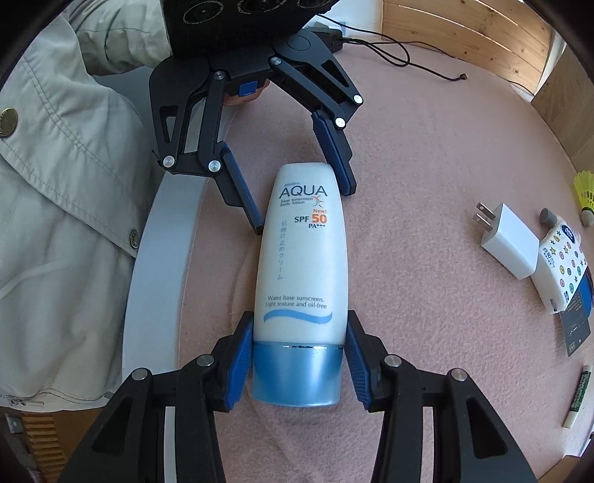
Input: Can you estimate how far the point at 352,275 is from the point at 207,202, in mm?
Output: Between the point at 207,202 and the point at 352,275, the distance is 118 mm.
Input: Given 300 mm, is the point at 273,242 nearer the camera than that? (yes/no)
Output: Yes.
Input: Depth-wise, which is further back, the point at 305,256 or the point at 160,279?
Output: Between the point at 305,256 and the point at 160,279, the one lying at greater depth is the point at 160,279.
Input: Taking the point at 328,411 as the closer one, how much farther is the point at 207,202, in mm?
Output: Subtracting the depth of the point at 328,411 from that of the point at 207,202 gives 58 mm.
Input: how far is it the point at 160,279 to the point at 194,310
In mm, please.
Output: The distance separating the point at 160,279 and the point at 194,310 is roughly 40 mm.
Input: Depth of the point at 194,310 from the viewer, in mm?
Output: From the lens, the point at 194,310 is about 133 mm away.
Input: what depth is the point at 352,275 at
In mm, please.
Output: The distance from the camera to the point at 352,275 is 130 mm.
